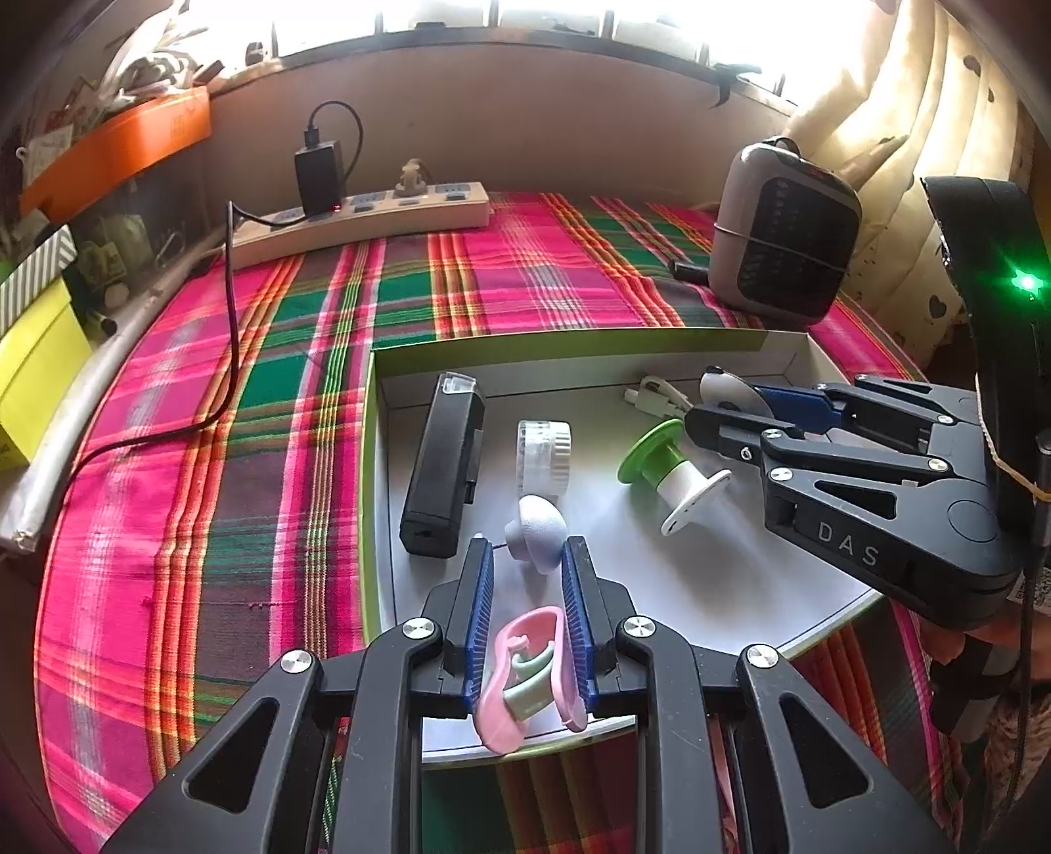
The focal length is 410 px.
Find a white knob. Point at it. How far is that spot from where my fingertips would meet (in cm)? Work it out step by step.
Where the fingertips would meet: pixel (524, 552), depth ≈ 13.1 cm
White knob: pixel (536, 533), depth ≈ 12.1 cm
Forward = object depth - fingertip depth = 12.1 - 13.1 = -1.0 cm
Right of the fingertips ≈ 0.3 cm
Down from the fingertips ≈ -0.9 cm
Total distance = √(forward² + right² + down²) = √((-1.0)² + 0.3² + (-0.9)²) = 1.4 cm
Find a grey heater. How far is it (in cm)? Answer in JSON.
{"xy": [782, 237], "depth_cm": 21.0}
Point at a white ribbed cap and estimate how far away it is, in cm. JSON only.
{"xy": [542, 457], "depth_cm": 13.8}
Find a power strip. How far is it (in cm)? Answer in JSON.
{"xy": [368, 217], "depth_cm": 28.9}
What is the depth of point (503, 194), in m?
0.40
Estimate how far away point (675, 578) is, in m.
0.14
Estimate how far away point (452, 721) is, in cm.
10.3
